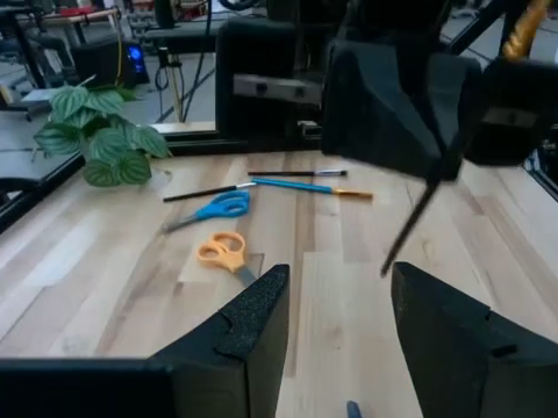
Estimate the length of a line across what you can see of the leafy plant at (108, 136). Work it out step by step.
Actual size ~ 17.2 cm
Edge pixels: (51, 99), (148, 162)
Size in the image = sqrt((148 - 51)**2 + (162 - 99)**2) = 116 px
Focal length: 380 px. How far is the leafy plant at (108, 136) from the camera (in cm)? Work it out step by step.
Distance from the camera = focal length * actual size / size in the image = 380 * 17.2 / 116 = 56.3 cm
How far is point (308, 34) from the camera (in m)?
0.291
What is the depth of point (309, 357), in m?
0.305
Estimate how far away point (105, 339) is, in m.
0.334
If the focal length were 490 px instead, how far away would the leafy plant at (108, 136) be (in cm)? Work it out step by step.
Distance from the camera = focal length * actual size / size in the image = 490 * 17.2 / 116 = 72.7 cm
